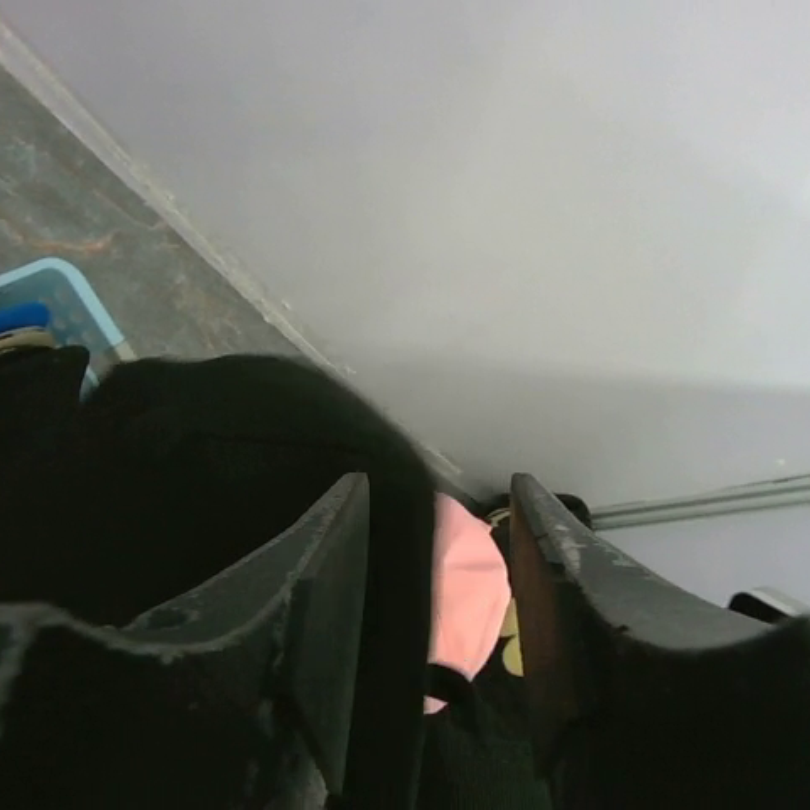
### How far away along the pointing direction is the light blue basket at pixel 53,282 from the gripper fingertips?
0.241m

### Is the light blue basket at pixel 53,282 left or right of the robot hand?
Left

